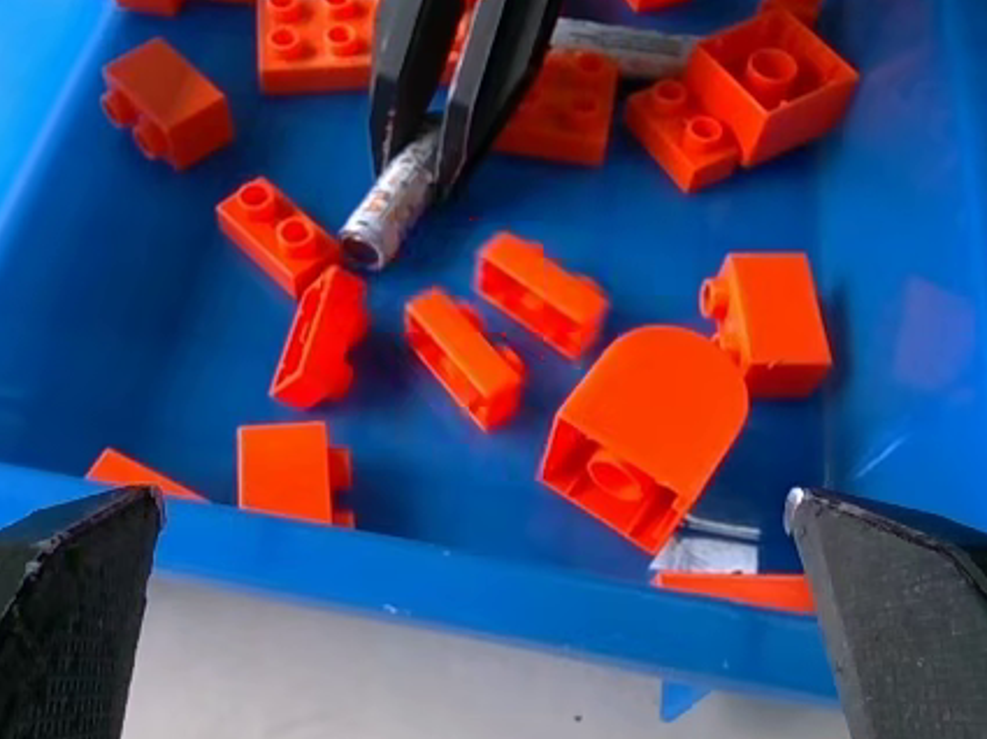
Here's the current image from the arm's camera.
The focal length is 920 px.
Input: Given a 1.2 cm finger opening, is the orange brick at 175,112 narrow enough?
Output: no
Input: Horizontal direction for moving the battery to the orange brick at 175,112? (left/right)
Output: left
